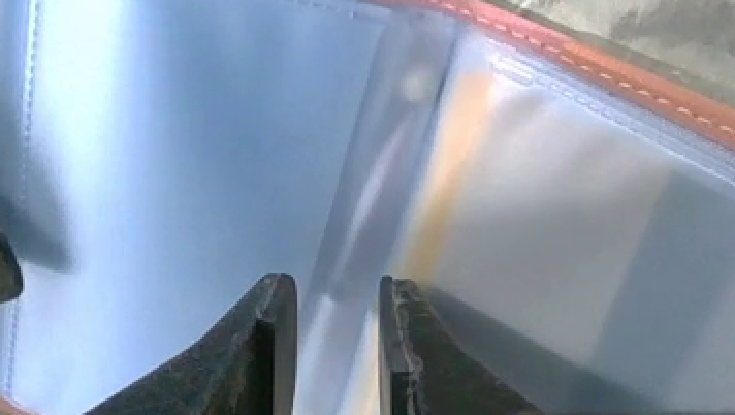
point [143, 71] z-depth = 14cm
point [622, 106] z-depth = 13cm
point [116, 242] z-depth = 15cm
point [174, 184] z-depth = 15cm
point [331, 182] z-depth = 15cm
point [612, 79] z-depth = 13cm
